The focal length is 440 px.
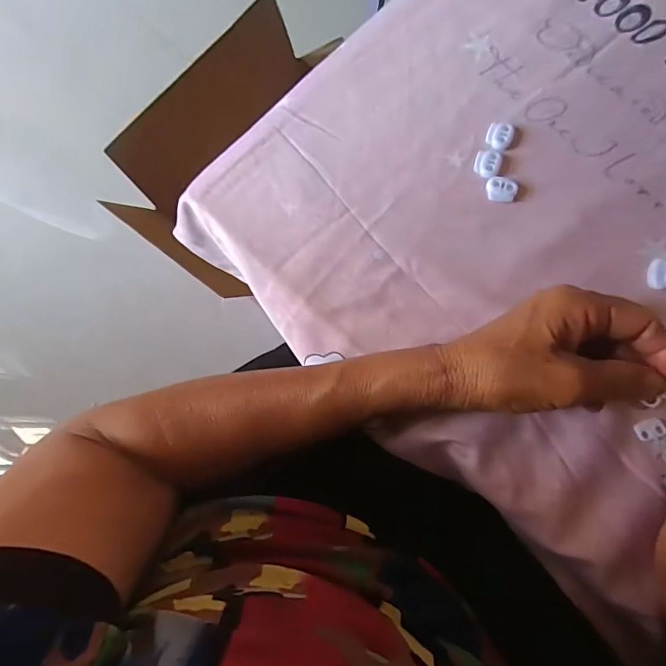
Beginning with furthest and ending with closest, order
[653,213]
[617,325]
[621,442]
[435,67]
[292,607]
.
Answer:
[435,67], [653,213], [621,442], [617,325], [292,607]

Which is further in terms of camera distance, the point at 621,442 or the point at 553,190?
the point at 553,190

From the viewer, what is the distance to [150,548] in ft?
0.762

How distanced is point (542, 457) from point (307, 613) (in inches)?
7.26

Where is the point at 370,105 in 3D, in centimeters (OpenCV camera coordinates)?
(3.0, -18.0, 34.9)

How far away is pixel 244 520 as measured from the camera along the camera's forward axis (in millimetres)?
249

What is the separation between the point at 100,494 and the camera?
215 mm

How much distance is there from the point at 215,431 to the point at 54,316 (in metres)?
2.206

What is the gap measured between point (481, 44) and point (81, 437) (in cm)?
40.6

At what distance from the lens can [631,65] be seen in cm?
34.3

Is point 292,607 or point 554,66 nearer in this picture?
point 292,607

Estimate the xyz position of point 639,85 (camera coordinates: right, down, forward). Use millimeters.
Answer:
(238, -193, 340)

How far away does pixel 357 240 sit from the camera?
0.326 m

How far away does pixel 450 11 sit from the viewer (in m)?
0.363

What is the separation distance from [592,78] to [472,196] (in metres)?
0.141

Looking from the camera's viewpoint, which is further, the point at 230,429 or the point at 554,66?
the point at 554,66

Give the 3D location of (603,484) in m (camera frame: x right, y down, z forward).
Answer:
(0.172, 0.096, 0.278)

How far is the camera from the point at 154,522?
0.239 m

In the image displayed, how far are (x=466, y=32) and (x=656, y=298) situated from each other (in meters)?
0.257

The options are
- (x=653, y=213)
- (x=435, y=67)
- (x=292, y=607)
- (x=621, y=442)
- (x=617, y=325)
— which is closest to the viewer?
(x=292, y=607)

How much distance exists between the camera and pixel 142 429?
249mm

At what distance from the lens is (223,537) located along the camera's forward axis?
24.1 cm

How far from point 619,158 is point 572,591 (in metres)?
0.310
